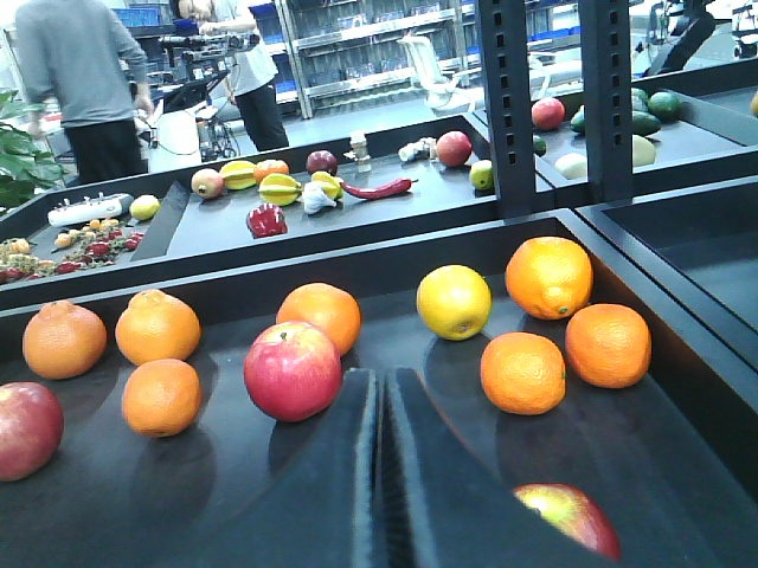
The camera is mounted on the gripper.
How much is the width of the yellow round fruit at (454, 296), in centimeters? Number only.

8.2

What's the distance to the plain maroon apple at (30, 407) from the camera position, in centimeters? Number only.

57.3

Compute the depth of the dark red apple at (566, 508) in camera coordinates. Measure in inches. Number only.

13.2

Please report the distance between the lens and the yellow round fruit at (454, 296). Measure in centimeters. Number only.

62.9

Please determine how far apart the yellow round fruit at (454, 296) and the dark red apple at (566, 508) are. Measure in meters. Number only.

0.312

